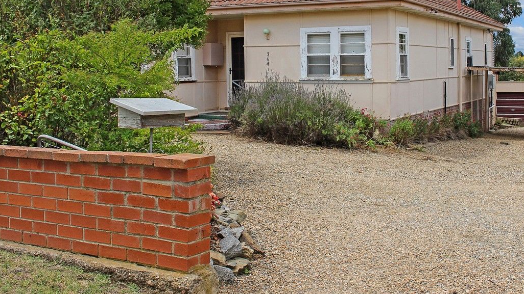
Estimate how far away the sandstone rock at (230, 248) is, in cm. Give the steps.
Edges: (223, 237), (236, 256)
Physical span ~ 20.3 cm
Apparent span = sqrt((236 - 223)**2 + (256 - 237)**2) = 23 px
Focal length ~ 620 px
Depth = focal length * physical span / apparent span = 620 * 20.3 / 23 = 547.2 cm
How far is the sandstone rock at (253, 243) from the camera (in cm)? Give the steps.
Edges: (241, 233), (264, 252)
Physical span ~ 27.1 cm
Apparent span = sqrt((264 - 241)**2 + (252 - 233)**2) = 30 px
Depth = focal length * physical span / apparent span = 620 * 27.1 / 30 = 560.1 cm
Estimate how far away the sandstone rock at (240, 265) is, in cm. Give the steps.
Edges: (226, 263), (251, 263)
Physical span ~ 20.8 cm
Apparent span = 251 - 226 = 25 px
Depth = focal length * physical span / apparent span = 620 * 20.8 / 25 = 515.8 cm
